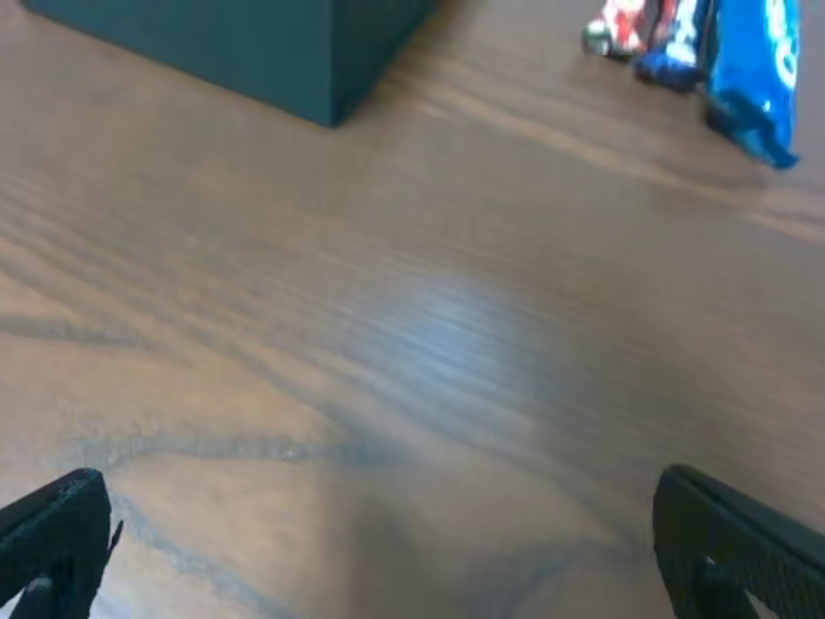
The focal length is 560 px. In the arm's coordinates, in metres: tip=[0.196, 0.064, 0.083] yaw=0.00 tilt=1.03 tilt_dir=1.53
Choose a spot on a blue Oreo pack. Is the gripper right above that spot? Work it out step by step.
Blue Oreo pack: pixel (753, 67)
Spot straight below the gripper: (351, 588)
Gap right in the picture: about 0.195 m
Gap up in the picture: about 0.233 m
Picture right, in the arm's axes = (cos(yaw), sin(yaw)) = (cos(0.00), sin(0.00)) = (1.000, 0.000)
Picture up, in the arm's axes = (-sin(yaw), cos(yaw)) = (0.000, 1.000)
Move = gap right * picture right + gap up * picture up = 0.195 * (1.000, 0.000) + 0.233 * (0.000, 1.000) = (0.195, 0.233) m
New position = tip + move = (0.196, 0.064) + (0.195, 0.233) = (0.391, 0.297) m
Distance to move = sqrt(0.195^2 + 0.233^2) = 0.304 m
Lined up (within 0.02 m)? 0.304 >= 0.02, so no
